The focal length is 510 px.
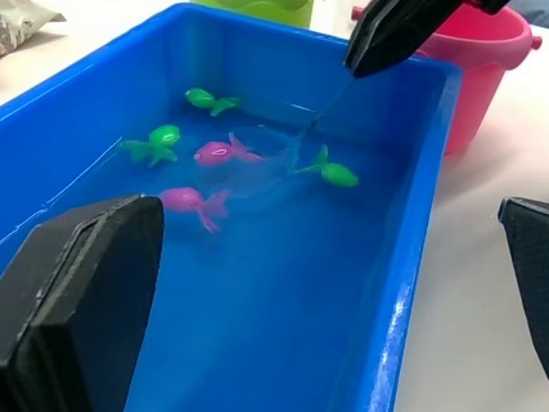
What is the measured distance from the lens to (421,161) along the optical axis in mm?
191

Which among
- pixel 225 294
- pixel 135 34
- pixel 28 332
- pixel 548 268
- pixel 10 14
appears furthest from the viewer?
pixel 10 14

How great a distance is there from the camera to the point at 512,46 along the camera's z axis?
288 millimetres

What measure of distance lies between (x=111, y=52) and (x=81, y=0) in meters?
0.327

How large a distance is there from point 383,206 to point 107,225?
0.221 meters

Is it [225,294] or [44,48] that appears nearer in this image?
[225,294]

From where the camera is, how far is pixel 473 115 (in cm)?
33.2

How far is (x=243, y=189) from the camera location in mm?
280

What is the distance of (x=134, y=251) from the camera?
79 millimetres

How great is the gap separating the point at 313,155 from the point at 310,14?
124mm

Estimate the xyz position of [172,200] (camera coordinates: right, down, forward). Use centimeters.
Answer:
(-5.3, -0.3, 26.6)

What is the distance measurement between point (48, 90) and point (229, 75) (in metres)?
0.136

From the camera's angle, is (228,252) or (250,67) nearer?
(228,252)

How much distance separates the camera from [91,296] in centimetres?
6.2

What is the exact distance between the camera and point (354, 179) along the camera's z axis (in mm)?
290

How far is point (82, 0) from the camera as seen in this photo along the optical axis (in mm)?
543

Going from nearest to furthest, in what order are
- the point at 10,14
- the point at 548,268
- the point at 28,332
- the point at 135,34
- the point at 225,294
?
the point at 28,332 < the point at 548,268 < the point at 225,294 < the point at 135,34 < the point at 10,14

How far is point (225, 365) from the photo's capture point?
0.189m

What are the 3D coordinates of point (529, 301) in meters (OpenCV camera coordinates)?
(0.046, 0.017, 0.087)

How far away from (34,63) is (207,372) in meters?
0.336

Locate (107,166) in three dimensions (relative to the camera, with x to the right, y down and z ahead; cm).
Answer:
(-9.1, -2.1, 28.3)

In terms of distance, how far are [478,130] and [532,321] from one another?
1.116ft

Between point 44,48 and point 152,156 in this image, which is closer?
point 152,156
